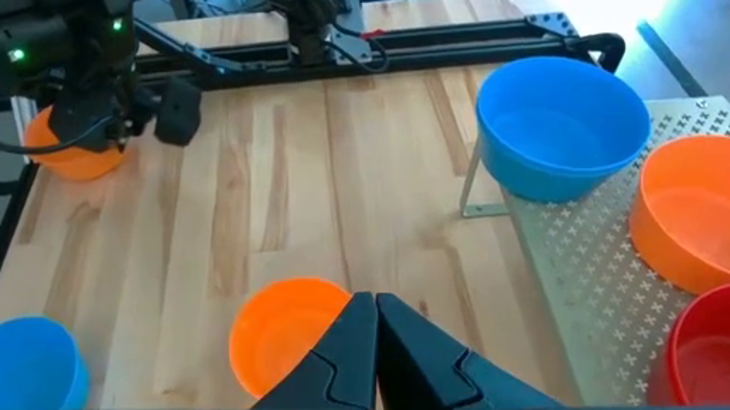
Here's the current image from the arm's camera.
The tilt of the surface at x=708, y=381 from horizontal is 13 deg.
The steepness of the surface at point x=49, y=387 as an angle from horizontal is 9 deg.
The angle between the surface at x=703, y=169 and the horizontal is 65 deg.
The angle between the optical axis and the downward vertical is 38 deg.
